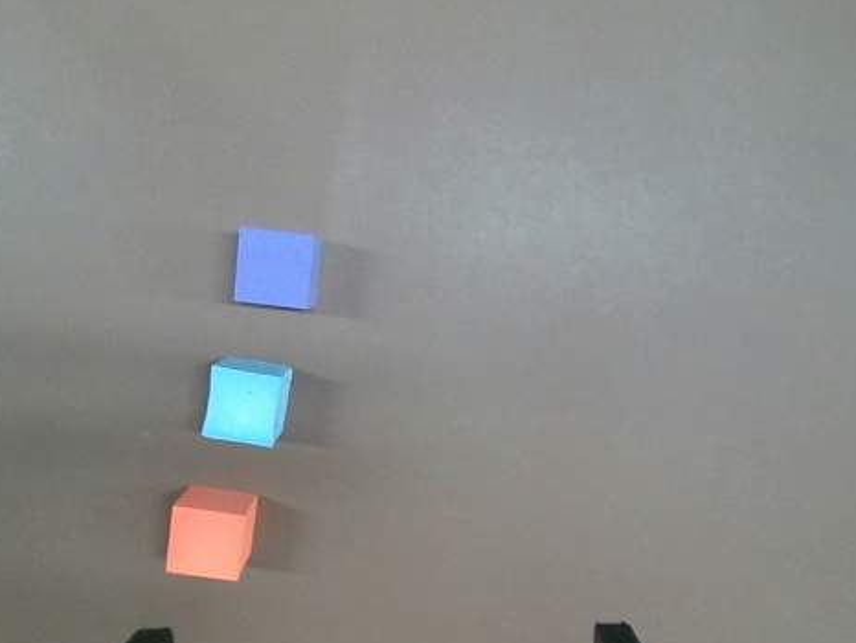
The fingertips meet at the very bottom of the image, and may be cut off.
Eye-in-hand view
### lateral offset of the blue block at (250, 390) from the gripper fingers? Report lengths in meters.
About 0.134 m left, I think.

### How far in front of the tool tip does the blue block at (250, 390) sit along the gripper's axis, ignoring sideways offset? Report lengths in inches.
16.7 in.

